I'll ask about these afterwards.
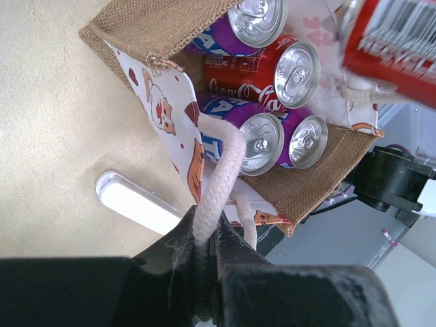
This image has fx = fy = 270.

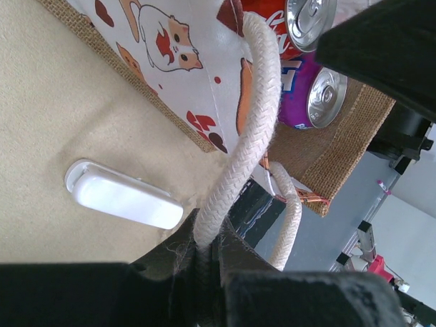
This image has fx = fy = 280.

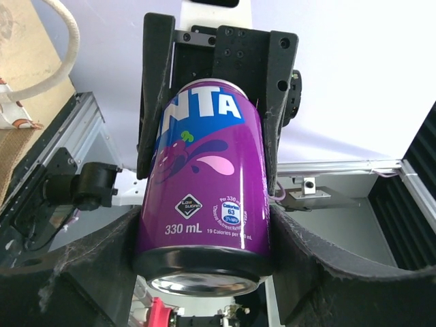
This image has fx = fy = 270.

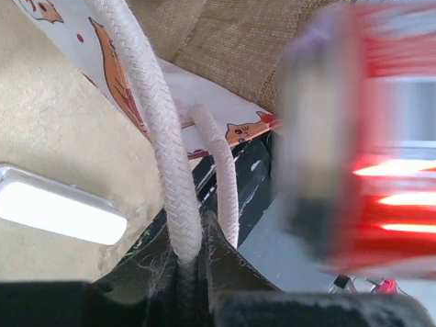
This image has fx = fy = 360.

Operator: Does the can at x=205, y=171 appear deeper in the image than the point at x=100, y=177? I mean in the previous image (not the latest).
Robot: no
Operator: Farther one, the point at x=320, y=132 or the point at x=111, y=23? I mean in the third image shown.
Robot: the point at x=320, y=132
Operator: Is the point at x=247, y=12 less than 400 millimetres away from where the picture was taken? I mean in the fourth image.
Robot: yes
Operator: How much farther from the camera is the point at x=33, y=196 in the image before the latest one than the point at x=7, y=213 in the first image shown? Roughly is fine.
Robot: 248 millimetres
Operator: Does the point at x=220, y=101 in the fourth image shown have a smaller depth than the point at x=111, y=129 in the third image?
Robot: yes
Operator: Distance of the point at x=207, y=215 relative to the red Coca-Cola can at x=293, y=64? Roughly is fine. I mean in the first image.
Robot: 168 millimetres
